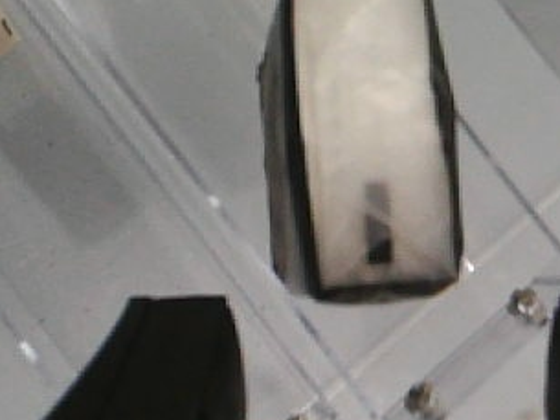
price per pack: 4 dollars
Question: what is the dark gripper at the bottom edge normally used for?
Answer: it's used for grabbing and holding things.

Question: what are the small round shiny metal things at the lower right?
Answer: they look like metal screws or bolts.

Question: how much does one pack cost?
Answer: one pack costs 4 dollars.

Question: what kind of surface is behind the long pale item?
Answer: it looks like clear, see-through plastic panels over a grey background.

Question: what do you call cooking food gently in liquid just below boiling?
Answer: simmering

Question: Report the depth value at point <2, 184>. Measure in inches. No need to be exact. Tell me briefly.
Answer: Point <2, 184> sits about 11 inches away.

